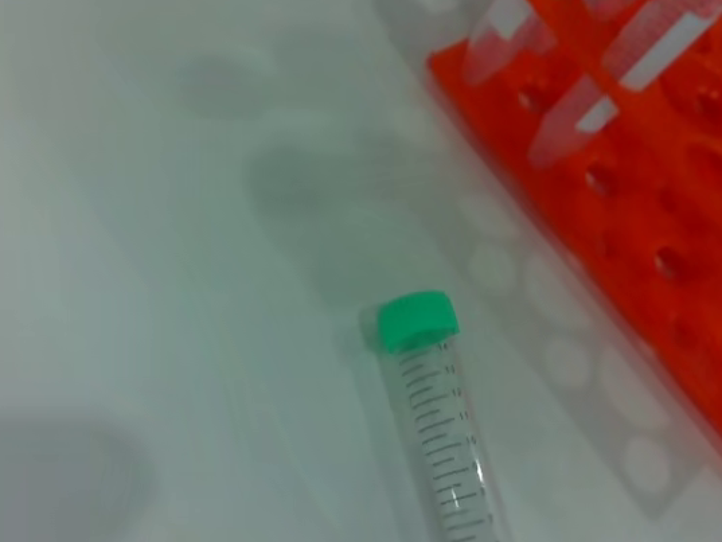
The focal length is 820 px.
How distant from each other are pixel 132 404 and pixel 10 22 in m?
0.111

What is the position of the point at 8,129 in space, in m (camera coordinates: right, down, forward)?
(-0.089, -0.036, 0.207)

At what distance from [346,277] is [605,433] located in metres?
0.088

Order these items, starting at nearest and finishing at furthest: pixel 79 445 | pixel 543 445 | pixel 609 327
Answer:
pixel 79 445, pixel 543 445, pixel 609 327

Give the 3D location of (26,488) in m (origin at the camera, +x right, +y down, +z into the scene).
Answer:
(-0.071, 0.046, 0.173)

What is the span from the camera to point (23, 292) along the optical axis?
190 millimetres

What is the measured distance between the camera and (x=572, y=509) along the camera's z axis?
0.737 ft

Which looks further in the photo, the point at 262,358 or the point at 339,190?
the point at 339,190

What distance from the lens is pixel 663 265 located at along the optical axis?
268 mm

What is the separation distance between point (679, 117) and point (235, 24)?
0.432 feet

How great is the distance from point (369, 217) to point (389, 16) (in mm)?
81

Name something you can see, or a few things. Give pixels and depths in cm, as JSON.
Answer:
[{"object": "rack", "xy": [711, 285], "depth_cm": 26.9}, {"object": "tube", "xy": [455, 464], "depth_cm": 20.4}]

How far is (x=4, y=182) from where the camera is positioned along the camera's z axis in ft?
0.657

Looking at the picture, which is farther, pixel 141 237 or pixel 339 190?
pixel 339 190

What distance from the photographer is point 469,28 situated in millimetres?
292

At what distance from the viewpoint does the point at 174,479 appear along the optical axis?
186mm

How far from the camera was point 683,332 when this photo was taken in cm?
25.6

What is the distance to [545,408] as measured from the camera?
235 millimetres
